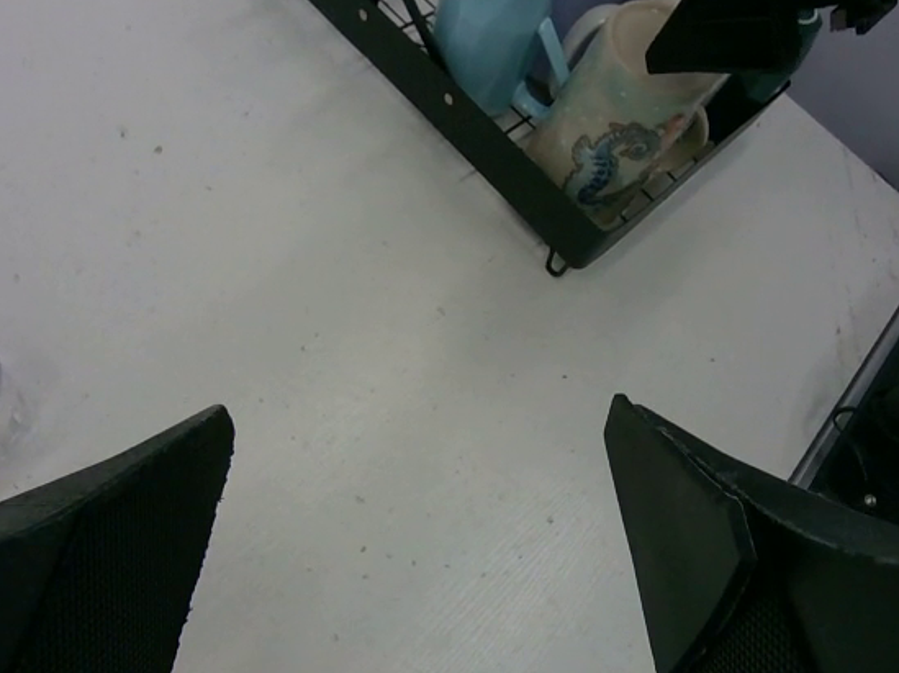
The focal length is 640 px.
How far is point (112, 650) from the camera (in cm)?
9.5
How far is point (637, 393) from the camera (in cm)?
47.2
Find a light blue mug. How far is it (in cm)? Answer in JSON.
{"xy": [495, 7], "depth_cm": 41.4}
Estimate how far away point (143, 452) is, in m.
0.111
